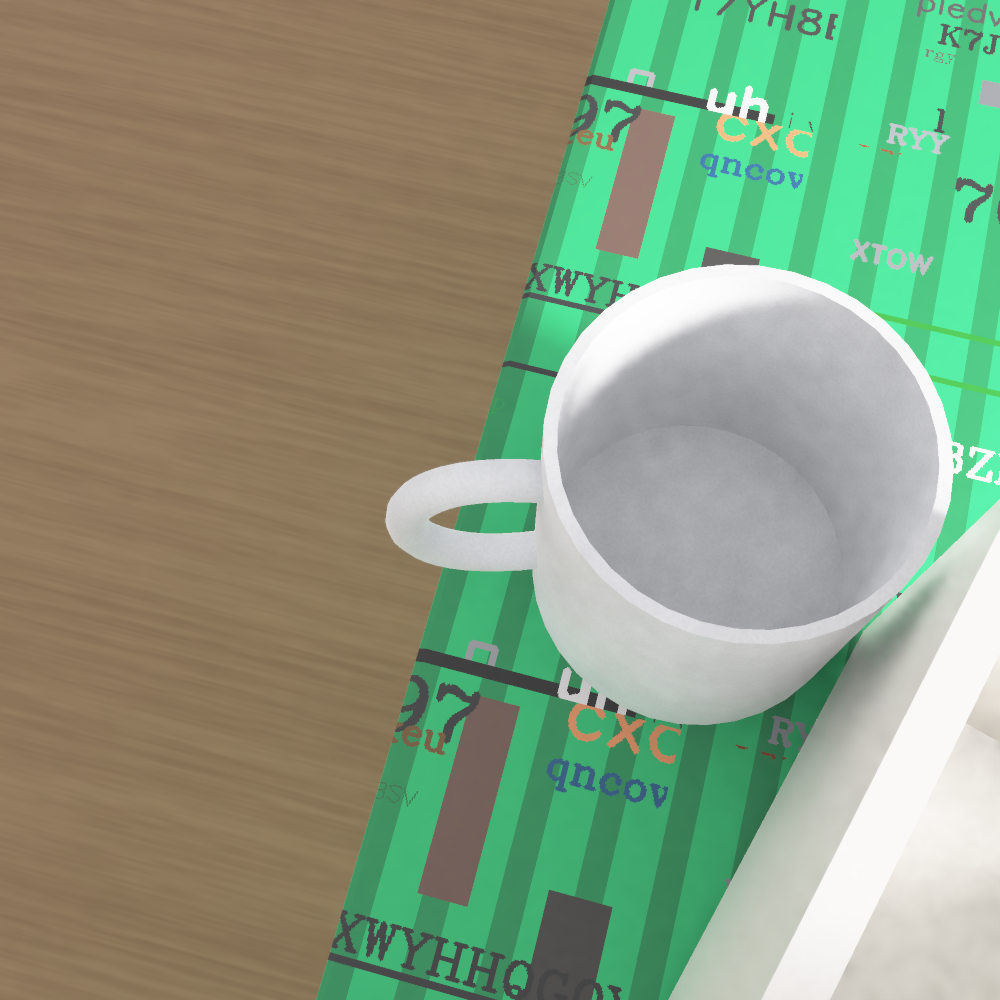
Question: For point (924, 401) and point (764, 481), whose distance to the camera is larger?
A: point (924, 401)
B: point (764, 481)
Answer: B

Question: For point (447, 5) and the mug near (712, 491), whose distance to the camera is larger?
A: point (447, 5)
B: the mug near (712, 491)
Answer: A

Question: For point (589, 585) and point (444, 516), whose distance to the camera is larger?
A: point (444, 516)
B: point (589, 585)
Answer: A

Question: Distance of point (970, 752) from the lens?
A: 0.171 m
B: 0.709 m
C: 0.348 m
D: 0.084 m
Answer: C

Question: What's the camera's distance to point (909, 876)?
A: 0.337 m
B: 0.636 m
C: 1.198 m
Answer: A

